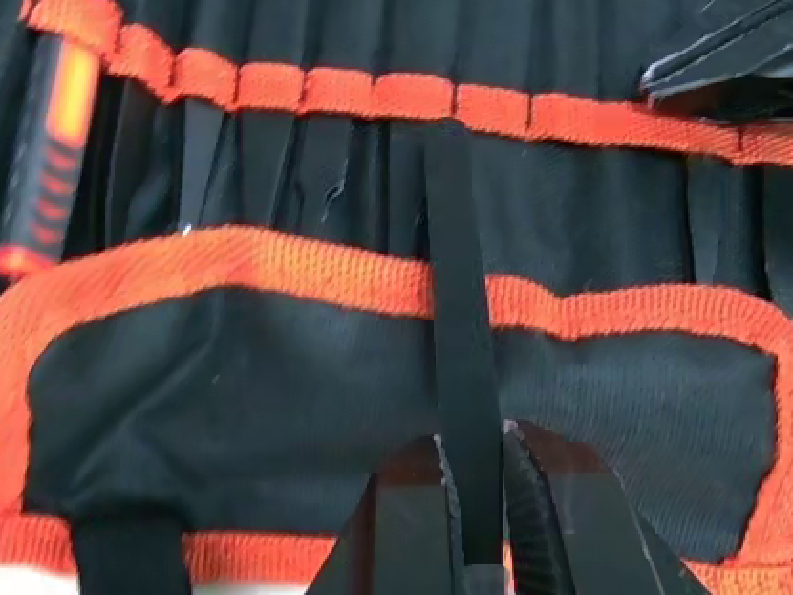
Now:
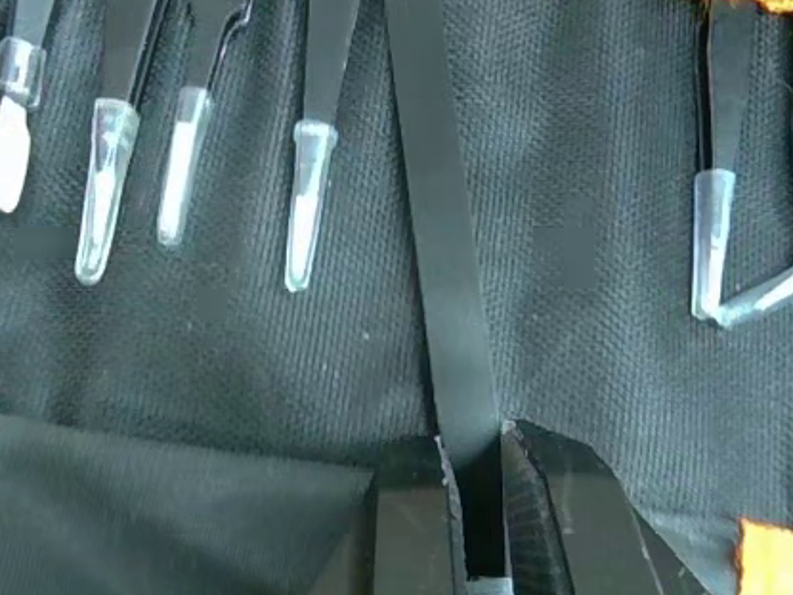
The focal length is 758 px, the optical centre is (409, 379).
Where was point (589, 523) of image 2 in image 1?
on the gripper
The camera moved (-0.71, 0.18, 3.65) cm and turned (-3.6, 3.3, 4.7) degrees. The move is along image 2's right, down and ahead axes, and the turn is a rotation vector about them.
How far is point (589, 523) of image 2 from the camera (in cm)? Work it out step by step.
Match in image 1: it moves with the camera, so can't triangulate
Estimated depth ≈ 7.1 cm
